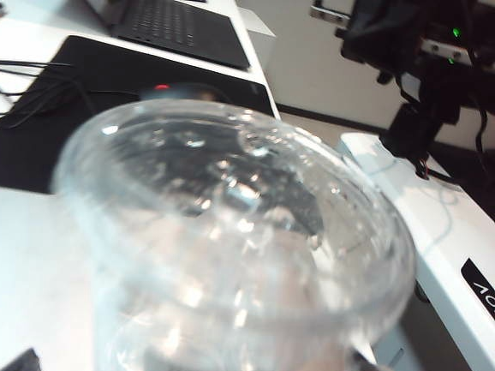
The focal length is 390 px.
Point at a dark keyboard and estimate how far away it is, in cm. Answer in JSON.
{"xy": [157, 19], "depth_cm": 67.4}
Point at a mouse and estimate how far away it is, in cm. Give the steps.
Pixel: (170, 90)
Edges: (140, 90), (223, 93)
Size in pixels = sqrt((223 - 140)^2 + (93 - 90)^2) = 83 px
True size ≈ 9.4 cm
Depth = focal length * true size / size in pixels = 390 * 9.4 / 83 = 44.2 cm
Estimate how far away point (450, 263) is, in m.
0.376
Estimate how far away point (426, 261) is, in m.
0.372
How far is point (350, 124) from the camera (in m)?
2.567
